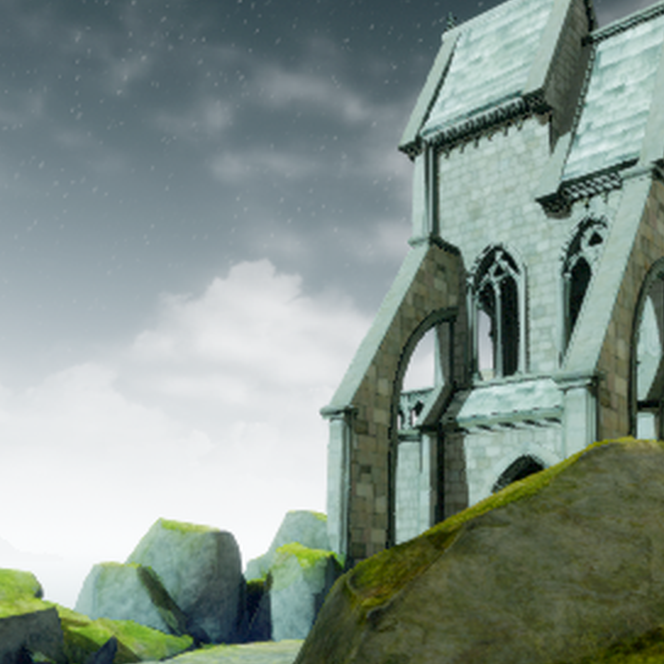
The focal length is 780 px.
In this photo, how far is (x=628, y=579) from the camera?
7049mm

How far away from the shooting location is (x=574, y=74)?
84.6ft

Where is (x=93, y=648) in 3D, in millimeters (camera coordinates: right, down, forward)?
(-4107, 5521, 13204)

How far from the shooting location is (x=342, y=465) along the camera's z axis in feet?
66.3

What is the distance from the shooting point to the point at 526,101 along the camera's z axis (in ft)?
79.5

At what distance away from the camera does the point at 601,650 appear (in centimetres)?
648

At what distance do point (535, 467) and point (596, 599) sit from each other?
21001 mm

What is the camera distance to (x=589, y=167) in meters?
22.4

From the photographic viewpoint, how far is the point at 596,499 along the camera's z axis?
776 centimetres

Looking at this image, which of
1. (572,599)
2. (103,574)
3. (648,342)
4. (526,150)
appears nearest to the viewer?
(572,599)

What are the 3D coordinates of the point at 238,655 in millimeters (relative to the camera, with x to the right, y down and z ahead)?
(-1768, 6177, 14267)

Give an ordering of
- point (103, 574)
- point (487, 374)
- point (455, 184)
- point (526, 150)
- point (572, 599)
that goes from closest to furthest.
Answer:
1. point (572, 599)
2. point (103, 574)
3. point (526, 150)
4. point (455, 184)
5. point (487, 374)

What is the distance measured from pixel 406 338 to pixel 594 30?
1269 centimetres

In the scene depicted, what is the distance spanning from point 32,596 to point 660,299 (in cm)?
1607

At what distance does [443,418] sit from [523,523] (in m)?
15.8

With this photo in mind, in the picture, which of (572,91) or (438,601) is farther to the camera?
(572,91)

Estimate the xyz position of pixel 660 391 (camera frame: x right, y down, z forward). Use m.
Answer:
(8.01, 1.50, 18.45)

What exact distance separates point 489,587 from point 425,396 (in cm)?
1866

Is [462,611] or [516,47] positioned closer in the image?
[462,611]

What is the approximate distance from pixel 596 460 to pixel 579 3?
2281 centimetres

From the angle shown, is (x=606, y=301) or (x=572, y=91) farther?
(x=572, y=91)

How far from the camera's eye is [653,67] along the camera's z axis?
23.6m

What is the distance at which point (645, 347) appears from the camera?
20.1m
